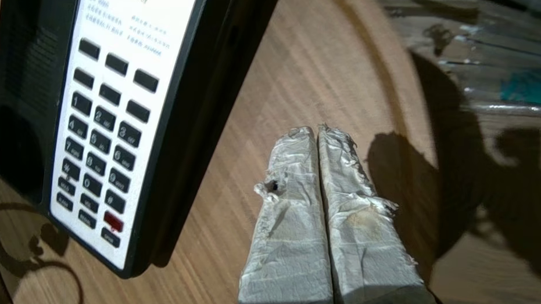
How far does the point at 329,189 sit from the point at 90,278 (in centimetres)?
26.3

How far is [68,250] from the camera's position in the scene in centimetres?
29.5

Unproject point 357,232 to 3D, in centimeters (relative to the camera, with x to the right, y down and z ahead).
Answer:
(1.9, 1.8, 8.2)

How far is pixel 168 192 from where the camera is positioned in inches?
8.64

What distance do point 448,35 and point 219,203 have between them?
2.200 feet

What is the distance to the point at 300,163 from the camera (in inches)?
3.83

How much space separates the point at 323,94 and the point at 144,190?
4.39 inches

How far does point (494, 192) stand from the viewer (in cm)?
70.7

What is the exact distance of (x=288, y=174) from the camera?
0.310 ft

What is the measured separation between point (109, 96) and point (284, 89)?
95mm

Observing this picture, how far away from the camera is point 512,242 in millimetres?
702

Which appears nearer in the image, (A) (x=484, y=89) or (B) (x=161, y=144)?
(B) (x=161, y=144)

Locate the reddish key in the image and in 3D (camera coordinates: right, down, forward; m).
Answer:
(113, 220), at (-0.095, 0.042, 0.227)

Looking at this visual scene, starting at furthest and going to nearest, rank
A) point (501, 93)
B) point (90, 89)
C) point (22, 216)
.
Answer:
point (501, 93), point (22, 216), point (90, 89)

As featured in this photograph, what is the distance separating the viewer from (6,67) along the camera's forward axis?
23.7 cm

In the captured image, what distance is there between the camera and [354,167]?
0.098 meters

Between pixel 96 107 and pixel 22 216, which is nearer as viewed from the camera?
pixel 96 107

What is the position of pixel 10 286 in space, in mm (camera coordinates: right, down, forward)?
(-232, 120, 334)
